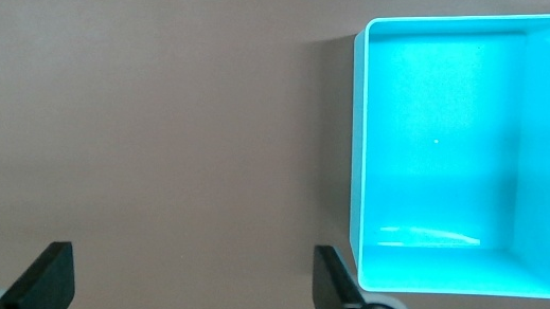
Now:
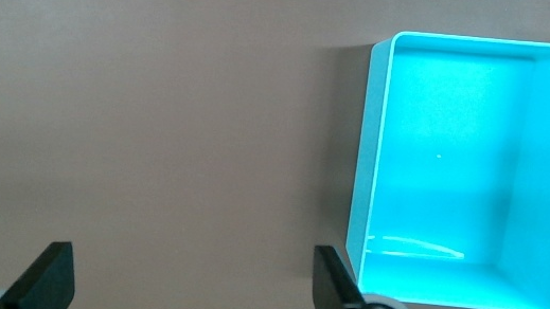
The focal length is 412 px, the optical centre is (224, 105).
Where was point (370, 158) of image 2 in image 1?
[358, 149]
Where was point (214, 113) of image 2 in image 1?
[204, 118]
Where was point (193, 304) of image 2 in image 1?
out of view
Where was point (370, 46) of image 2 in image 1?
[352, 36]
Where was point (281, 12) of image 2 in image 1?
[260, 12]
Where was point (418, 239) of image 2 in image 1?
[423, 229]
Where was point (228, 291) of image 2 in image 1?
[236, 294]
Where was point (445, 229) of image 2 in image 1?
[451, 216]
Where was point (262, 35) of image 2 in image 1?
[243, 37]
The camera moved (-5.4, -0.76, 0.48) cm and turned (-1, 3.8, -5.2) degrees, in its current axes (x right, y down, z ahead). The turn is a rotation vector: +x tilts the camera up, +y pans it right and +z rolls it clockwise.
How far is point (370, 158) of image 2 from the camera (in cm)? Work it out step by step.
In image 1: (358, 149)
Lens distortion: small
Corrected for the turn = (358, 149) rotated by (1, -3.8, 5.2) degrees = (324, 151)
Parallax in x = 324 - 370 = -46 px
Pixels from centre = 324 - 224 = 100 px
Depth = (focal length · move right - pixels from centre · move ahead) / parallax = (412 · (-5.4) - 100 · 0.48) / (-46) = (-2224.8 - 48) / (-46) = -2272.8 / (-46) = 49.4 cm
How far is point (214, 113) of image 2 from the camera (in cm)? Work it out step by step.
In image 1: (204, 118)
Lens distortion: small
Corrected for the turn = (204, 118) rotated by (1, -3.8, 5.2) degrees = (176, 108)
Parallax in x = 176 - 214 = -38 px
Pixels from centre = 176 - 224 = -48 px
Depth = (focal length · move right - pixels from centre · move ahead) / parallax = (412 · (-5.4) - (-48) · 0.48) / (-38) = (-2224.8 - (-23.04)) / (-38) = -2201.76 / (-38) = 57.9 cm
